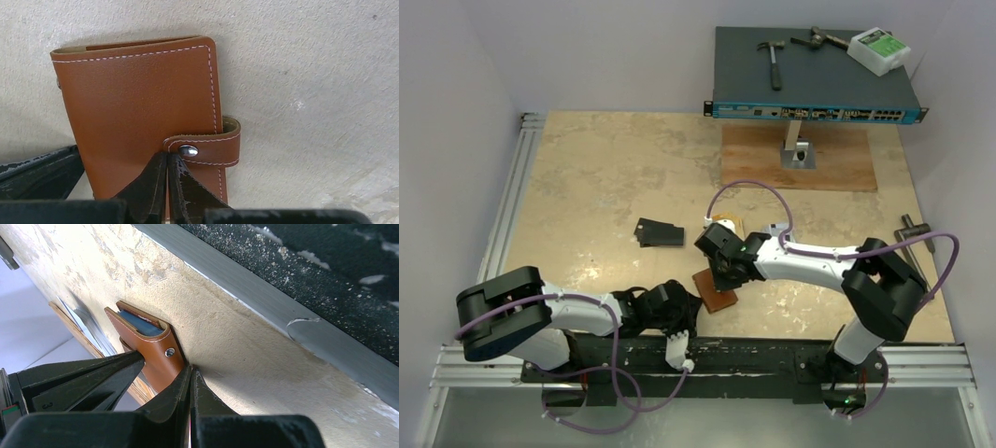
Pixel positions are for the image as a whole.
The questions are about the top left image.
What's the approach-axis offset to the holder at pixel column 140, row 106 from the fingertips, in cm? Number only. 1.4
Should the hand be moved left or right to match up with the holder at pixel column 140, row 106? left
